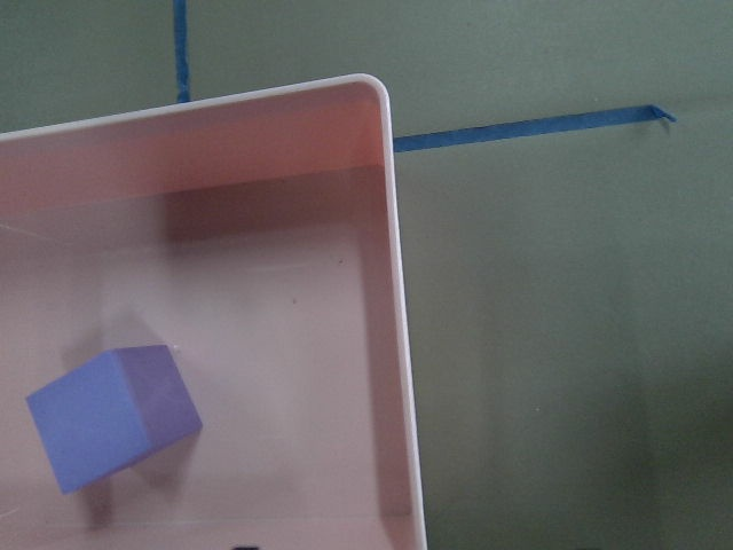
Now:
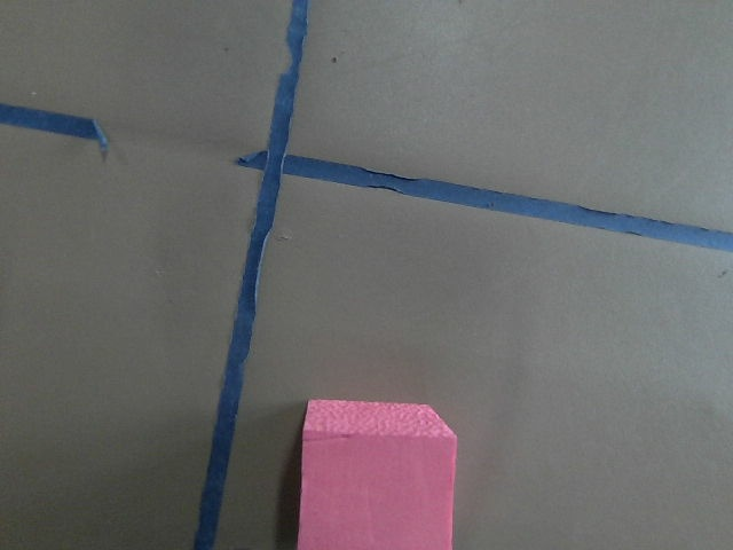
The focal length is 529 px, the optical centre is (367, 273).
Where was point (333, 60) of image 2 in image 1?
out of view
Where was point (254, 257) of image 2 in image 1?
out of view
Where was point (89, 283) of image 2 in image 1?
[691, 231]
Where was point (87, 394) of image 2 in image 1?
[719, 319]
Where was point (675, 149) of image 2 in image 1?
out of view
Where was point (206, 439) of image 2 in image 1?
out of view
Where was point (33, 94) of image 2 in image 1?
[595, 100]
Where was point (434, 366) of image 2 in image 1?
out of view
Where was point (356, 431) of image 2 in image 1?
out of view
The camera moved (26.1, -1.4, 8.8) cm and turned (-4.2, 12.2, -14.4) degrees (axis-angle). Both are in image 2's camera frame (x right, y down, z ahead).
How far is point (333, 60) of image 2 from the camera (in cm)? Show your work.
In image 1: out of view, so can't triangulate
Estimated depth: about 27.2 cm
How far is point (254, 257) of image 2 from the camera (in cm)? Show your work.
In image 1: out of view, so can't triangulate
Estimated depth: about 26.5 cm
